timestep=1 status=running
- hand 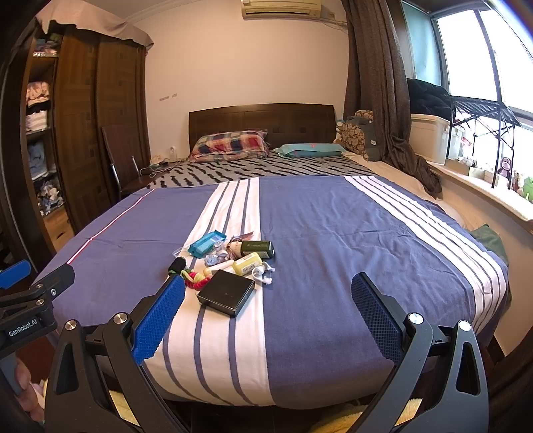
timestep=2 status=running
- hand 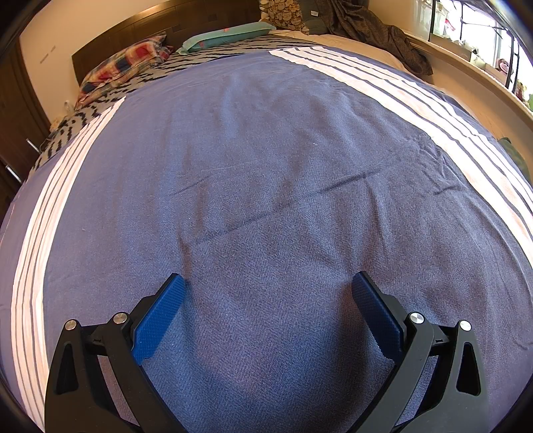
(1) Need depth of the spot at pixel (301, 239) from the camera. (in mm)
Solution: 116 mm, roughly.
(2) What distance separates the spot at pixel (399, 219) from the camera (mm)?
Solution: 115 mm or so.
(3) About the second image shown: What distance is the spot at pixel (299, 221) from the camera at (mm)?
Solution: The spot at pixel (299, 221) sits about 123 mm away.
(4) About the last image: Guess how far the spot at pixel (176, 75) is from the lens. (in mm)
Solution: 424 mm.
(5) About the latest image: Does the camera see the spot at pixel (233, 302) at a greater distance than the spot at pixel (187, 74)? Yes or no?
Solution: No.
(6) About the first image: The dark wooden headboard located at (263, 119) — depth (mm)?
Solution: I'd estimate 1828 mm.
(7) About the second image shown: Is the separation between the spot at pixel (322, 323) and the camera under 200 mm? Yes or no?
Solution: Yes.
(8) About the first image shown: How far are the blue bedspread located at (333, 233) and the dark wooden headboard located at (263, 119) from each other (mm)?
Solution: Somewhere around 1680 mm.
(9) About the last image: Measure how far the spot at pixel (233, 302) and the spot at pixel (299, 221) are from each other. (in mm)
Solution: They're about 61 mm apart.
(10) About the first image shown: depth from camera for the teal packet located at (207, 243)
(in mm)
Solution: Approximately 461 mm.
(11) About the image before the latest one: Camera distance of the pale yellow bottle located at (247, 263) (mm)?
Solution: Close to 379 mm.
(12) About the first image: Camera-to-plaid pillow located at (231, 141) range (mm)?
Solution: Roughly 1587 mm from the viewpoint.
